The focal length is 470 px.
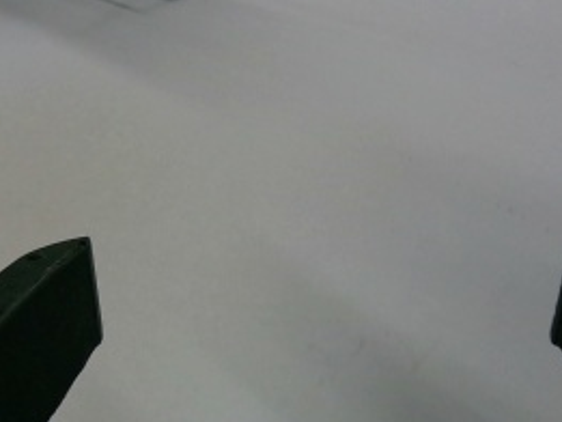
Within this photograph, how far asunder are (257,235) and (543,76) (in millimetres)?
159

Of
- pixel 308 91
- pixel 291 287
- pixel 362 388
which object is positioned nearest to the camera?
pixel 362 388

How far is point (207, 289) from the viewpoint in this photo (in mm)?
181

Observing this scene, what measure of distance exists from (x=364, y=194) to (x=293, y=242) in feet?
0.121

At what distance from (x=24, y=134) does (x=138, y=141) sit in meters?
0.073

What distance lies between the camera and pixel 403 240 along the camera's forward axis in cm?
18.1

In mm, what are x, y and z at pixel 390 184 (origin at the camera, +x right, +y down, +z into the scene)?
(47, -11, 199)

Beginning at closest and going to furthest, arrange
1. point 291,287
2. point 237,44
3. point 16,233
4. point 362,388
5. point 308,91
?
point 362,388 → point 291,287 → point 16,233 → point 308,91 → point 237,44

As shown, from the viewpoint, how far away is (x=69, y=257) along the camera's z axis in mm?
82

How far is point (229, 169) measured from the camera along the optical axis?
0.220 meters

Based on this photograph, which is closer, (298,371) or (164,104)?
(298,371)

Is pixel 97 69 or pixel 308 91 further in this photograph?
pixel 97 69

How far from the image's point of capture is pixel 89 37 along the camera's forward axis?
319mm

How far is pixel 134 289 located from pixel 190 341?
0.114 feet

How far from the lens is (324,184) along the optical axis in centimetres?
20.5

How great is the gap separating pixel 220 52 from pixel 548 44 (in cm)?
17.8

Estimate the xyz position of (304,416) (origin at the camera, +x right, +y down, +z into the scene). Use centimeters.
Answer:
(0.7, 6.5, 14.6)

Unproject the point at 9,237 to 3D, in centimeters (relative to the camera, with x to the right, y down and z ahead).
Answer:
(-12.5, 1.3, 21.5)

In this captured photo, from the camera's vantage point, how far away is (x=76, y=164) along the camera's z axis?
9.42 inches

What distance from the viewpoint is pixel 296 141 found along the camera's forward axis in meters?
0.224

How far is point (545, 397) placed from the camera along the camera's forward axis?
13.8 cm

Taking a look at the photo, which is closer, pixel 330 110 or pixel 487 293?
pixel 487 293

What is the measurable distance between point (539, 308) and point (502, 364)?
25 mm
